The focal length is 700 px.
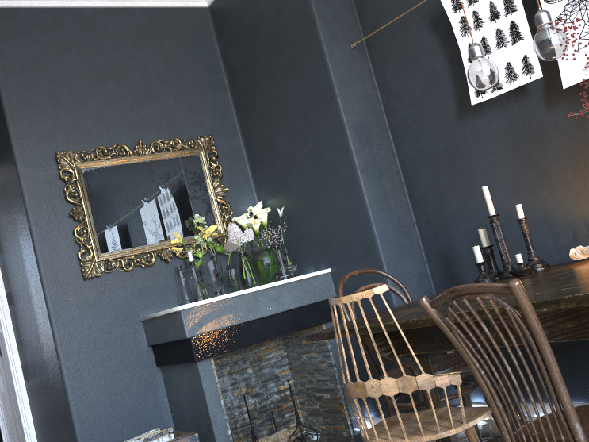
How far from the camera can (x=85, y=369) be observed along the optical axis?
155 inches

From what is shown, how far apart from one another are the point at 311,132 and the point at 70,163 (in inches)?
56.0

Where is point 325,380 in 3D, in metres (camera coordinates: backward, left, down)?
(-4.23, -0.18, 0.95)

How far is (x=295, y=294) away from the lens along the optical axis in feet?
13.2

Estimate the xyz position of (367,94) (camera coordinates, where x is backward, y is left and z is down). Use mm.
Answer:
(-3986, -413, -714)

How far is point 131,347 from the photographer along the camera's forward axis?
13.4ft

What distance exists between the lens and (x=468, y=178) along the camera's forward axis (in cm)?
359

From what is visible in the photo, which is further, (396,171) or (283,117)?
(283,117)

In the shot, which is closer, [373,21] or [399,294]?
[399,294]

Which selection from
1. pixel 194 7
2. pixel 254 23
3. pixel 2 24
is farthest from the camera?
pixel 194 7

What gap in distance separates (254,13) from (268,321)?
1.94 meters

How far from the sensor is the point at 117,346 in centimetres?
405

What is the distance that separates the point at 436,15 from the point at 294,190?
53.9 inches

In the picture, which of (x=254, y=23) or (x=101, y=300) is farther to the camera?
(x=254, y=23)

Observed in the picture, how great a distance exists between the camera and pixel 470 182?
141 inches

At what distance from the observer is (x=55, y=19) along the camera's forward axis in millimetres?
4279

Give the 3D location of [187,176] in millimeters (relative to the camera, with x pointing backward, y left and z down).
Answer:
(-4494, 687, -285)

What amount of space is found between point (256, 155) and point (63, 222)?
1335 millimetres

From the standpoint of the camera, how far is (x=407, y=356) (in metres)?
2.74

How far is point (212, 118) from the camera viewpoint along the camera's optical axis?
470cm

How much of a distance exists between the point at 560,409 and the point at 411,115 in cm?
243

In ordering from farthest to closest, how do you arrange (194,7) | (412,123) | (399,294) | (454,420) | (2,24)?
1. (194,7)
2. (2,24)
3. (412,123)
4. (399,294)
5. (454,420)

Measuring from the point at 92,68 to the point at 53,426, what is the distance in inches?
86.8
